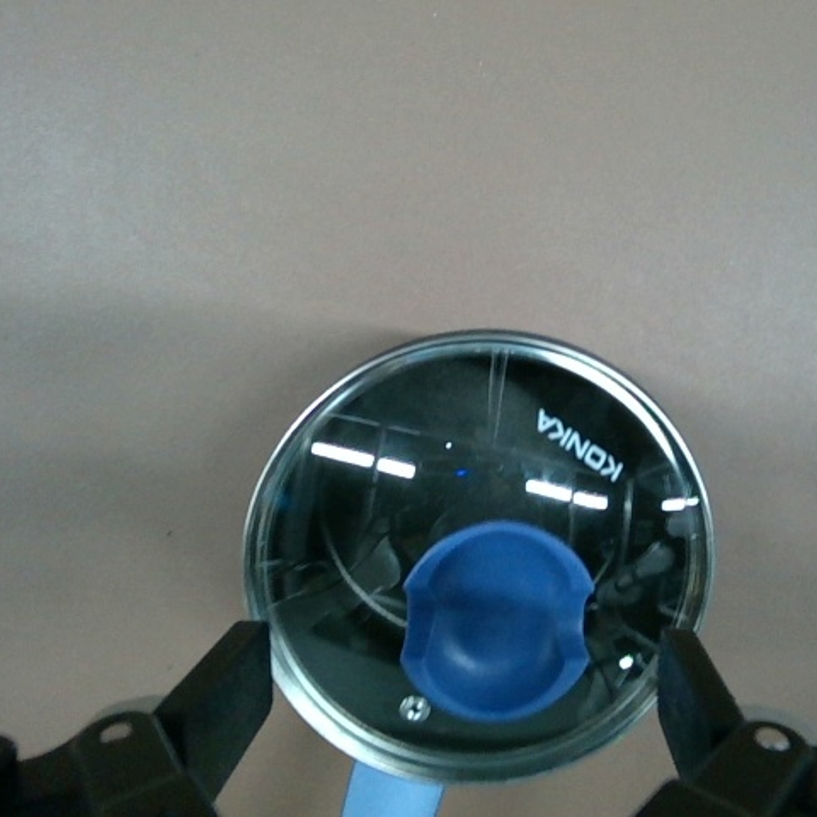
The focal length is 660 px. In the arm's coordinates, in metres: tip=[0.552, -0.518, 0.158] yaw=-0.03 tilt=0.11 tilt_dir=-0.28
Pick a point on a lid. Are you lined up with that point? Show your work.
Lid: at (479, 579)
Spot straight below the gripper: (463, 632)
Gap right in the image: about 0.005 m
Gap up in the image: about 0.014 m
Image right, in the arm's axes = (cos(yaw), sin(yaw)) = (cos(-0.03), sin(-0.03)) = (1.000, -0.030)
Image up, in the arm's axes = (-sin(yaw), cos(yaw)) = (0.030, 1.000)
Move = gap right * image right + gap up * image up = 0.005 * (1.000, -0.030) + 0.014 * (0.030, 1.000) = (0.005, 0.014) m
Target = tip + move = (0.552, -0.518) + (0.005, 0.014) = (0.557, -0.504) m
Length of the move = sqrt(0.005^2 + 0.014^2) = 0.015 m
Lined up (within 0.02 m)? 0.015 < 0.02, so yes
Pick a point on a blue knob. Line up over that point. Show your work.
Blue knob: at (496, 620)
Spot straight below the gripper: (463, 632)
Gap right in the image: about 0.009 m
Gap up in the image: about 0.002 m
Image right, in the arm's axes = (cos(yaw), sin(yaw)) = (cos(-0.03), sin(-0.03)) = (1.000, -0.030)
Image up, in the arm's axes = (-sin(yaw), cos(yaw)) = (0.030, 1.000)
Move = gap right * image right + gap up * image up = 0.009 * (1.000, -0.030) + 0.002 * (0.030, 1.000) = (0.009, 0.002) m
Target = tip + move = (0.552, -0.518) + (0.009, 0.002) = (0.561, -0.516) m
Length of the move = sqrt(0.009^2 + 0.002^2) = 0.009 m
Lined up to begin with (within 0.02 m)? 0.009 < 0.02, so yes
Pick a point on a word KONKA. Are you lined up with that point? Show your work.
Word KONKA: at (581, 448)
Spot straight below the gripper: (463, 632)
Gap right in the image: about 0.044 m
Gap up in the image: about 0.042 m
Image right, in the arm's axes = (cos(yaw), sin(yaw)) = (cos(-0.03), sin(-0.03)) = (1.000, -0.030)
Image up, in the arm's axes = (-sin(yaw), cos(yaw)) = (0.030, 1.000)
Move = gap right * image right + gap up * image up = 0.044 * (1.000, -0.030) + 0.042 * (0.030, 1.000) = (0.045, 0.041) m
Target = tip + move = (0.552, -0.518) + (0.045, 0.041) = (0.597, -0.477) m
Length of the move = sqrt(0.045^2 + 0.041^2) = 0.061 m
Lined up (within 0.02 m)? 0.061 >= 0.02, so no
